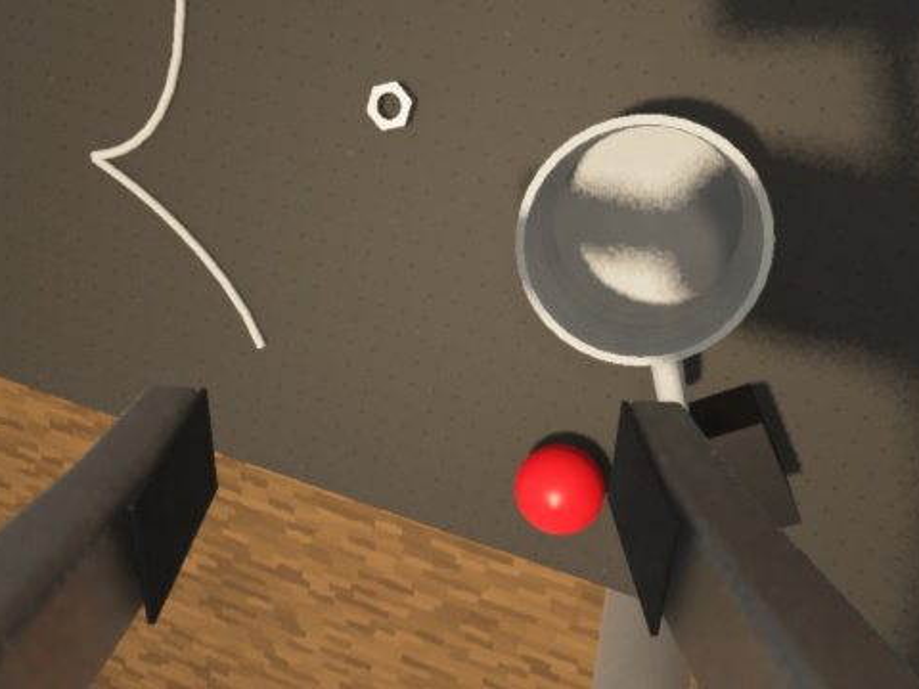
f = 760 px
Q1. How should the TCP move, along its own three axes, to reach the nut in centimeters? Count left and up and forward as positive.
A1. (2.6, 2.4, 26.0)

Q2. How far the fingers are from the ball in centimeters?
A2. 22.7

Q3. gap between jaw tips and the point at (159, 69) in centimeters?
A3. 33.6

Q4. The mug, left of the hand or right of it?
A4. right

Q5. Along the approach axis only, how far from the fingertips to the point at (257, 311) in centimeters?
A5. 26.9

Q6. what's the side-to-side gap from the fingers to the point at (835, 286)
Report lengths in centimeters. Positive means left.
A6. -17.4

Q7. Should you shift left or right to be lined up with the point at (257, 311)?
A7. left

